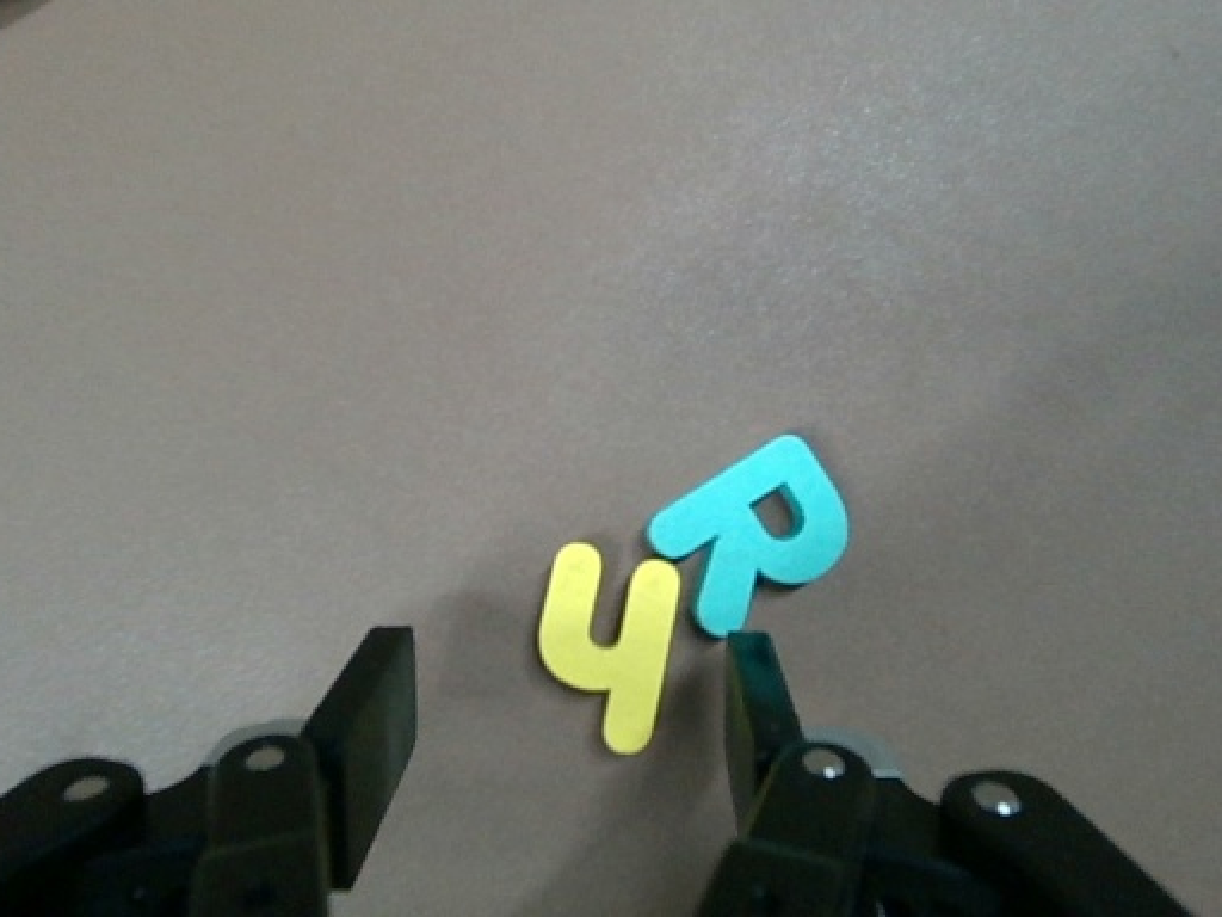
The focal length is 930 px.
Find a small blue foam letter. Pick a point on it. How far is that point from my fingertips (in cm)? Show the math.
Where the fingertips would meet: pixel (567, 704), depth ≈ 16.4 cm
Small blue foam letter: pixel (717, 512), depth ≈ 16.9 cm
Ahead = object depth - fingertip depth = 16.9 - 16.4 = 0.5 cm
Right of the fingertips ≈ 2.7 cm
Down from the fingertips ≈ -3.3 cm
Total distance = √(ahead² + right² + down²) = √(0.5² + 2.7² + (-3.3)²) = 4.3 cm
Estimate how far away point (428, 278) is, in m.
0.182
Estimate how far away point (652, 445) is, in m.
0.177
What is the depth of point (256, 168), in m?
0.184
